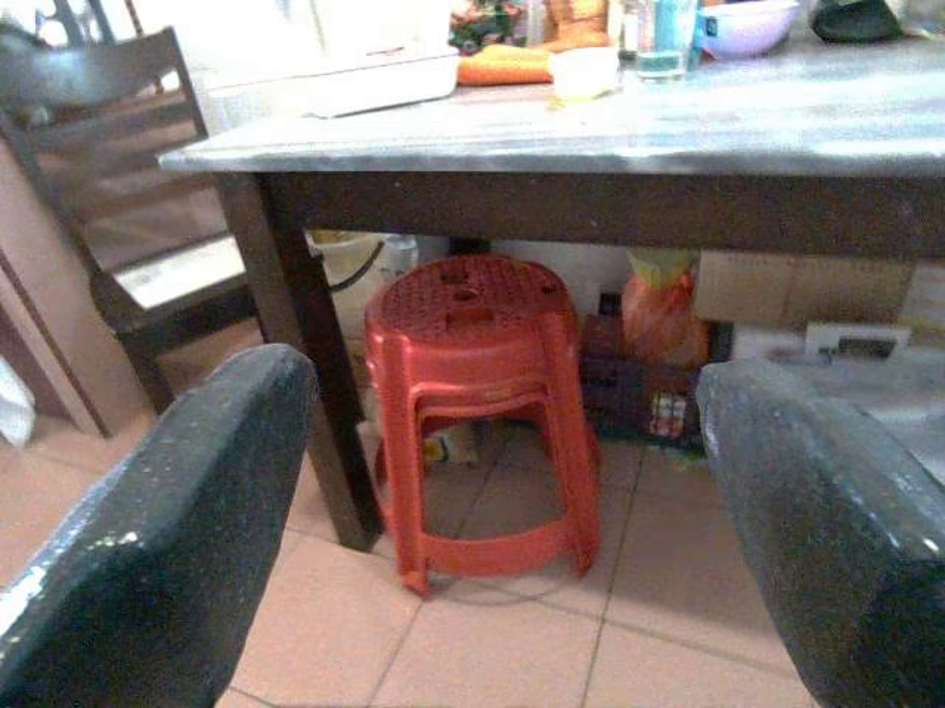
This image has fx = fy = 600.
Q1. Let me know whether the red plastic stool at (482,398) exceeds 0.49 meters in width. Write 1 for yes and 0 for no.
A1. 0

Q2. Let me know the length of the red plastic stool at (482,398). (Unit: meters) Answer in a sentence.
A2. The longest side of the red plastic stool at (482,398) is approximately 0.50 meters.

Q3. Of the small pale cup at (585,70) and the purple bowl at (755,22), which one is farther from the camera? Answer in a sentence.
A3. Between the purple bowl at (755,22) and the small pale cup at (585,70), the one lying at greater depth is the purple bowl.

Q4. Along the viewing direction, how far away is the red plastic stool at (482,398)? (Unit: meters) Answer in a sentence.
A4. The photo places the red plastic stool at (482,398) at a depth of 0.76 meters.

